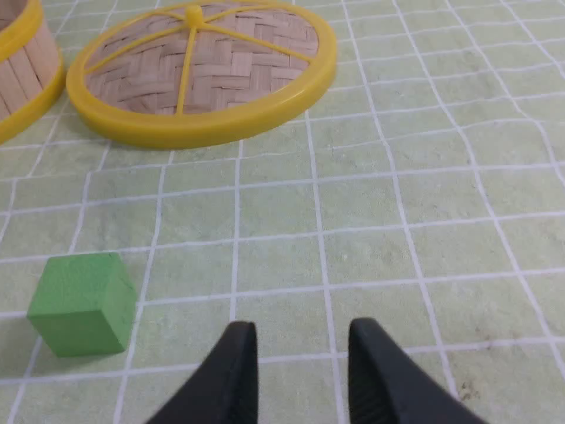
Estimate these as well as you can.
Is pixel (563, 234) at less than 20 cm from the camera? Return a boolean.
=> False
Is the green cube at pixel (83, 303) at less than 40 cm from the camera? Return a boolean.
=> True
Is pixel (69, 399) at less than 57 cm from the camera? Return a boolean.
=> True
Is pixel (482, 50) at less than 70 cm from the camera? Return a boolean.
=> True
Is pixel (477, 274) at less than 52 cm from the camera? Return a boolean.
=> True
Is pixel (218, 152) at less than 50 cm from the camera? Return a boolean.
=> True
